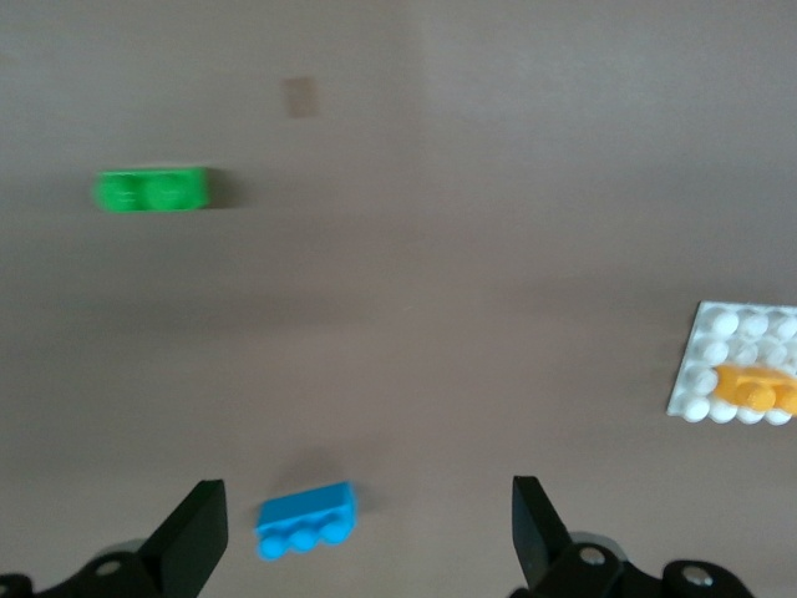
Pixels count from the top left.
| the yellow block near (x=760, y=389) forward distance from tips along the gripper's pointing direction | 28.1 cm. |
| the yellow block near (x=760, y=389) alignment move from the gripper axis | Right: 34.5 cm, then down: 4.2 cm. |
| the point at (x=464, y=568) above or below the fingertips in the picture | Below. |
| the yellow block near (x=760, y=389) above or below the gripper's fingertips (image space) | Above. |
